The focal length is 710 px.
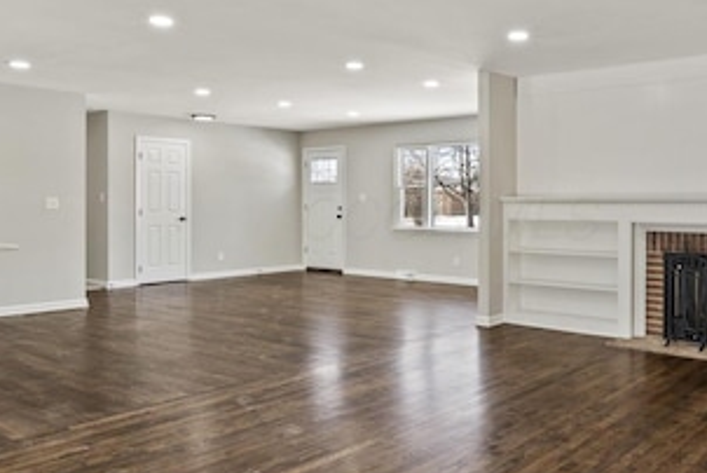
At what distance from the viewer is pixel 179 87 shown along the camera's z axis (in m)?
8.21

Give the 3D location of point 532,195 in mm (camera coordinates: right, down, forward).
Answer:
(1783, -407, 6777)

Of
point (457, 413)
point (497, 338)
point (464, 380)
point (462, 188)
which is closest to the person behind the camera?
point (457, 413)

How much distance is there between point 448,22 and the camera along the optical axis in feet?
16.5

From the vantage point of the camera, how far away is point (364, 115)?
1036 centimetres

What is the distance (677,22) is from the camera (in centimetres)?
475

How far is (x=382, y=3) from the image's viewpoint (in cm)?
461

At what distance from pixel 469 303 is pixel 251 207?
4.79m

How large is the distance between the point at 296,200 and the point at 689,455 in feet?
32.2

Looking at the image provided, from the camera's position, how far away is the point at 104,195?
34.1ft

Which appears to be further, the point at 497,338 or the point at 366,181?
the point at 366,181

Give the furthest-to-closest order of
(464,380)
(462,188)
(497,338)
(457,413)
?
(462,188)
(497,338)
(464,380)
(457,413)

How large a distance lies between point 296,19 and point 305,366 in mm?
2546

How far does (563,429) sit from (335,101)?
19.8 ft

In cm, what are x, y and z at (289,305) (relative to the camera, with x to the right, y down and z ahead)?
(-71, 81, 856)

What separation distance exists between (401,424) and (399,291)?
5.74 meters

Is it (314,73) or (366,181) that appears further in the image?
(366,181)

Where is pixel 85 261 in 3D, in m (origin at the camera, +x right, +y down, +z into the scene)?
(-3.37, 0.30, 9.67)

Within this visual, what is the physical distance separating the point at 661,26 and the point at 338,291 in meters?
5.91

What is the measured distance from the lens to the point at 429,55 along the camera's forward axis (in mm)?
6127

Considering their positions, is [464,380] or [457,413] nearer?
[457,413]

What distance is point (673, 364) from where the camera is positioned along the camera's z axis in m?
5.16

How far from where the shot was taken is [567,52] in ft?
19.1
